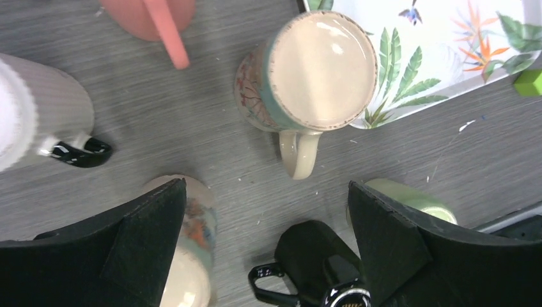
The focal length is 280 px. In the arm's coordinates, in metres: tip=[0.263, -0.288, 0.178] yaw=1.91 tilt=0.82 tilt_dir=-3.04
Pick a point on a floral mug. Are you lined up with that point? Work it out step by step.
Floral mug: pixel (320, 71)
Going straight down, the gripper lands at: (232, 159)
Offset right in the picture: about 0.039 m
Offset up in the picture: about 0.068 m
Picture right, in the arm's axes = (cos(yaw), sin(yaw)) = (cos(1.91), sin(1.91)) = (-0.333, 0.943)
Picture up, in the arm's axes = (-sin(yaw), cos(yaw)) = (-0.943, -0.333)
Move = offset right * picture right + offset up * picture up = 0.039 * (-0.333, 0.943) + 0.068 * (-0.943, -0.333) = (-0.077, 0.014) m
Target = tip + move = (0.263, -0.288) + (-0.077, 0.014) = (0.186, -0.274) m
Length of the move = sqrt((-0.077)^2 + 0.014^2) = 0.078 m
Lined up (within 0.02 m)? 0.078 >= 0.02, so no
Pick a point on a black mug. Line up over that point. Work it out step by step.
Black mug: pixel (307, 256)
Going straight down, the gripper lands at: (232, 159)
Offset right in the picture: about 0.067 m
Offset up in the picture: about -0.095 m
Picture right, in the arm's axes = (cos(yaw), sin(yaw)) = (cos(1.91), sin(1.91)) = (-0.333, 0.943)
Picture up, in the arm's axes = (-sin(yaw), cos(yaw)) = (-0.943, -0.333)
Move = offset right * picture right + offset up * picture up = 0.067 * (-0.333, 0.943) + (-0.095) * (-0.943, -0.333) = (0.067, 0.095) m
Target = tip + move = (0.263, -0.288) + (0.067, 0.095) = (0.330, -0.193) m
Length of the move = sqrt(0.067^2 + 0.095^2) = 0.116 m
Lined up already (within 0.02 m)? 0.116 >= 0.02, so no
